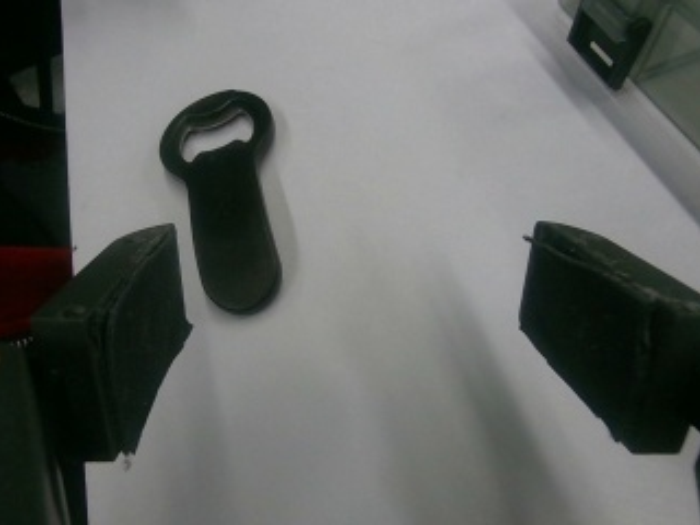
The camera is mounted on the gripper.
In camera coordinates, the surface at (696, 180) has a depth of 147 mm.
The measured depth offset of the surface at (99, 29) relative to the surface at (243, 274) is 92 mm.
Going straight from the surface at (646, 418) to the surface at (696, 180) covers 105 mm.
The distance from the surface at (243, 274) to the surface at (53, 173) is 230 mm.
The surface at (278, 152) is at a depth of 178 mm.
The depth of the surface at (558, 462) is 119 mm.
